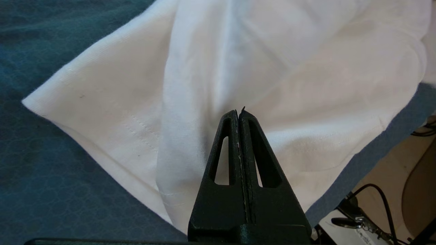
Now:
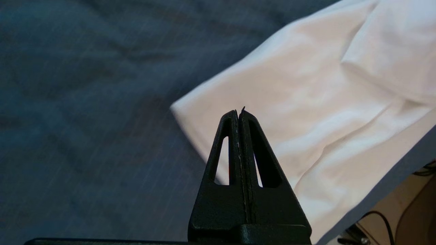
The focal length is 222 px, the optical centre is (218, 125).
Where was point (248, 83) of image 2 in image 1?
[138, 58]
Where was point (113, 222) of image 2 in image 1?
out of view
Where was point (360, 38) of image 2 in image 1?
out of view
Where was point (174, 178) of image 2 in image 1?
[66, 196]
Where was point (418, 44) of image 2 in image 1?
out of view
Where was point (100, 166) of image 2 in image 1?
out of view
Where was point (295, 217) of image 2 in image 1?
on the gripper
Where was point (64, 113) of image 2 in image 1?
out of view
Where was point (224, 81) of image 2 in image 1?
[99, 59]
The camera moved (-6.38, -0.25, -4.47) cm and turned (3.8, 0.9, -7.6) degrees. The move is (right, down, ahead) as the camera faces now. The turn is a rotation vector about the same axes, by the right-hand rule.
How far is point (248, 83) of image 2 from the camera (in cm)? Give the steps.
In image 1: (138, 58)
Lens distortion: small
Without the rotation = (138, 58) rotated by (-3.8, -0.9, 7.6) degrees = (144, 63)
Disparity in x = 144 - 248 = -104 px
Pixels from centre = 144 - 218 = -74 px
Depth = (focal length * move right - pixels from centre * move ahead) / disparity = (222 * (-6.38) - (-74) * (-4.47)) / (-104) = (-1416.36 - 330.78) / (-104) = -1747.14 / (-104) = 16.8 cm
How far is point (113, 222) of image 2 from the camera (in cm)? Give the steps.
In image 1: out of view, so can't triangulate
Depth by eye ≈ 15.0 cm
